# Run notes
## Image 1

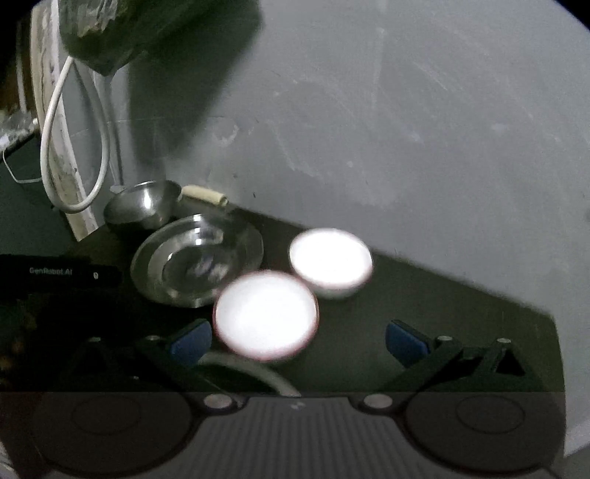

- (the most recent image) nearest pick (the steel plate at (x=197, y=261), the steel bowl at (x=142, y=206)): steel plate
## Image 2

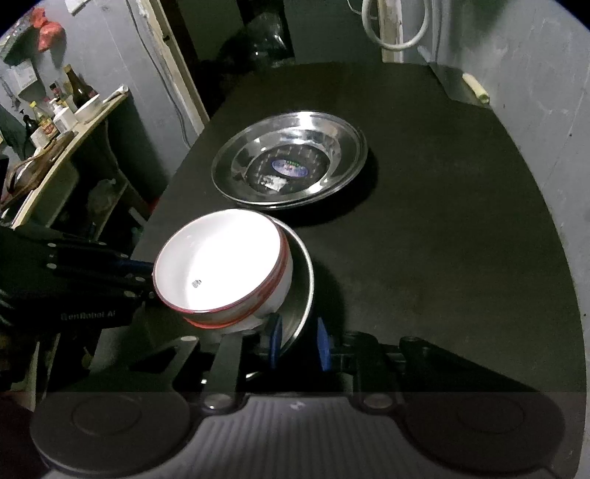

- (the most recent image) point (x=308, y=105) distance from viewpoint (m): 0.378
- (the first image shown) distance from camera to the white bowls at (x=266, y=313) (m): 0.233
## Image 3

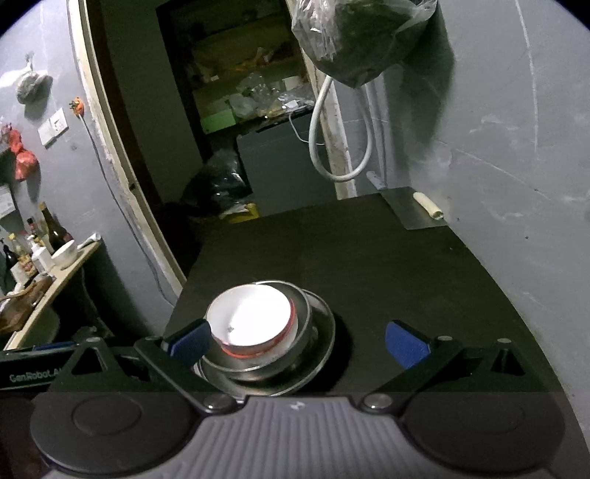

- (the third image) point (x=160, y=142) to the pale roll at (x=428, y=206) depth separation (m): 1.111
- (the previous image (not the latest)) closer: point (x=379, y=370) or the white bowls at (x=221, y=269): point (x=379, y=370)
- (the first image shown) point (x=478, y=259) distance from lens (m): 0.295
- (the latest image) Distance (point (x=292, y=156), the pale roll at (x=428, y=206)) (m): 0.810
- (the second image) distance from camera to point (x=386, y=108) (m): 0.344
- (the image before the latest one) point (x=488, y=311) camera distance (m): 0.179
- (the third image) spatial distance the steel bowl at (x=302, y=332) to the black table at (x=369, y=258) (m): 0.199
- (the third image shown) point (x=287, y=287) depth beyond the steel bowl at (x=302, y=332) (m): 0.053
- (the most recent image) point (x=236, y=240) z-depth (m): 0.560
